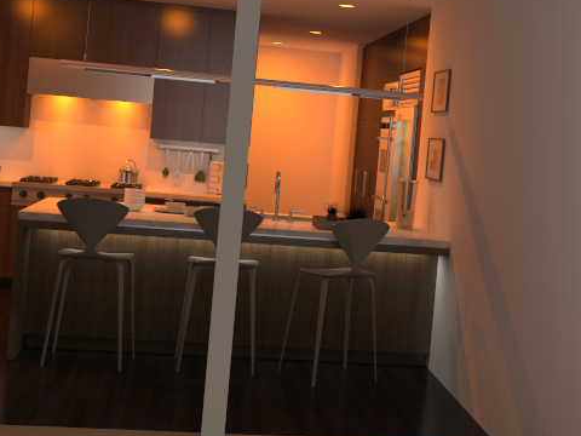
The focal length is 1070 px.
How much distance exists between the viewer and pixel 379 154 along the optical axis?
1030 centimetres

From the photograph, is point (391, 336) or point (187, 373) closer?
point (187, 373)

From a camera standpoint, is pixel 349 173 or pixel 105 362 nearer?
pixel 105 362

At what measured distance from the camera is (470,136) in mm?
6659

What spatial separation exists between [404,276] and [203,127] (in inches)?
125

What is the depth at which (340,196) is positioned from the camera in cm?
1256

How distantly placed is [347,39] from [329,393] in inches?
231

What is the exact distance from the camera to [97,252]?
669cm

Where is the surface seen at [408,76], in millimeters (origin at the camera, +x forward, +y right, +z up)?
(9153, 1013, 1214)

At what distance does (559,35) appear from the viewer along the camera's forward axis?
503 cm

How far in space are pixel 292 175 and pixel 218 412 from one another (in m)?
10.7

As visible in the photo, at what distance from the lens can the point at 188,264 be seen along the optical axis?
7.19 metres

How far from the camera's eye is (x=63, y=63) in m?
7.26

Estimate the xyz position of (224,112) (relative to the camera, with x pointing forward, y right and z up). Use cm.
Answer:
(979, -59, 96)

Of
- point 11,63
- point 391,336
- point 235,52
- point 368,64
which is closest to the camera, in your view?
point 235,52

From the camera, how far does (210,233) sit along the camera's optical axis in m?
6.74

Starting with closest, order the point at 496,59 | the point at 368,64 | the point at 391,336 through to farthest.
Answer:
the point at 496,59, the point at 391,336, the point at 368,64

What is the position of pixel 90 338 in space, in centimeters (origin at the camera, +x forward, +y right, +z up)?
(729, -130, -78)

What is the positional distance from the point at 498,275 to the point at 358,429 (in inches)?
43.8

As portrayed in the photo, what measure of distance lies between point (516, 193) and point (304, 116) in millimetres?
8245

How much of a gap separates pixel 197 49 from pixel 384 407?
455 centimetres

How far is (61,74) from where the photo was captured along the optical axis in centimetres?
964
